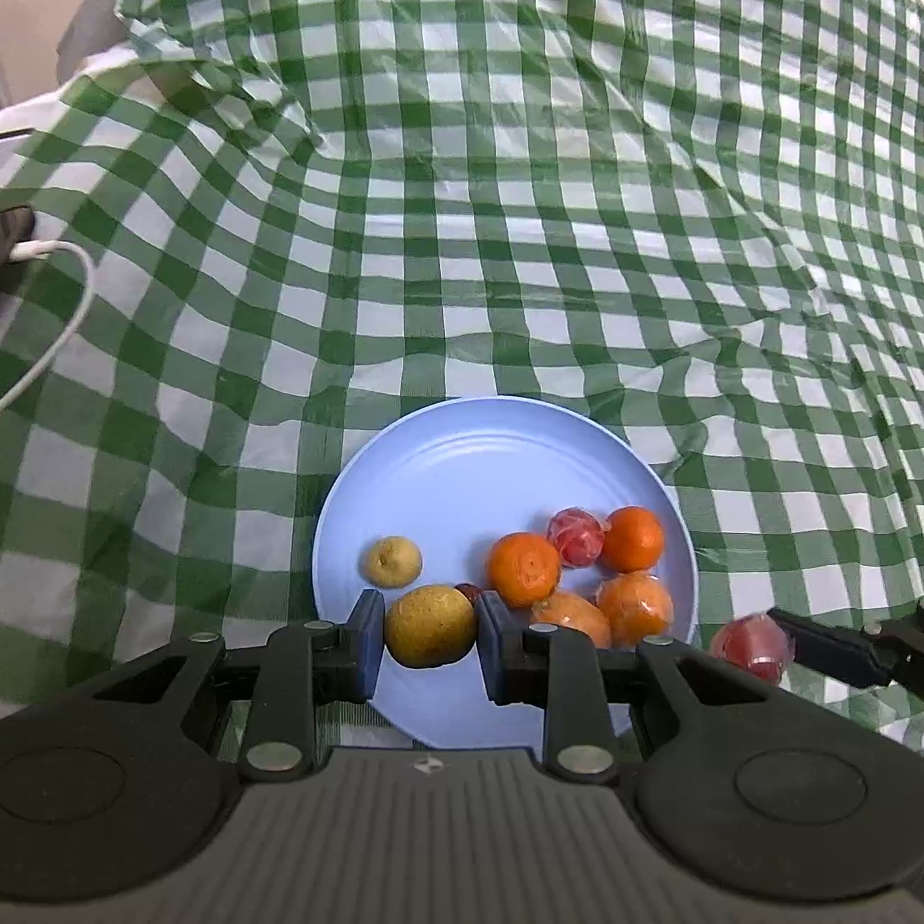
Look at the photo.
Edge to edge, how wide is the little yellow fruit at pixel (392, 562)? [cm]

approx. 3.2 cm

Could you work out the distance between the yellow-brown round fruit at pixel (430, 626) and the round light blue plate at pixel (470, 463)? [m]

approx. 0.180 m

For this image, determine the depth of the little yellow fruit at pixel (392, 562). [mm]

approx. 251 mm

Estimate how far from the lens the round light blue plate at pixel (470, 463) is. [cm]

approx. 29.9 cm

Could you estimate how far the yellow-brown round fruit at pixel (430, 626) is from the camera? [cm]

approx. 12.6 cm

